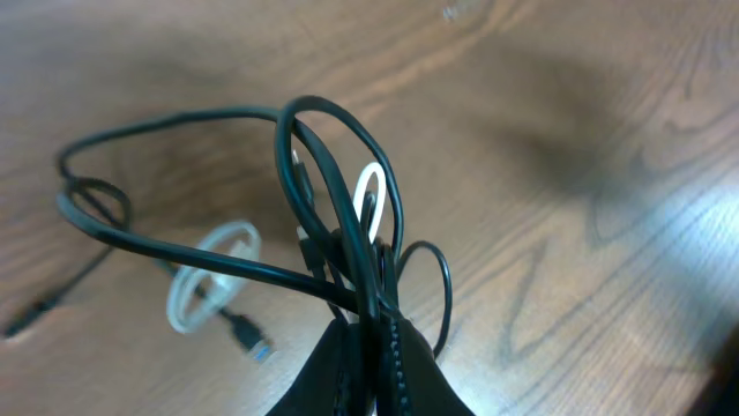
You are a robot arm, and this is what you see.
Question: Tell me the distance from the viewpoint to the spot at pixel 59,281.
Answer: About 24.6 cm.

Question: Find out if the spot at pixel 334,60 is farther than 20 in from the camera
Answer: No.

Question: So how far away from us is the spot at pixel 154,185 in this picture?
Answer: About 27.3 cm.

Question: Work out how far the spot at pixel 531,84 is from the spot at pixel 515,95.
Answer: About 2.4 cm.

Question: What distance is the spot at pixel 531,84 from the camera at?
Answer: About 37.3 cm.

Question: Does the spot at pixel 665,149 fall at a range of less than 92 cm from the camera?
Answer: Yes.

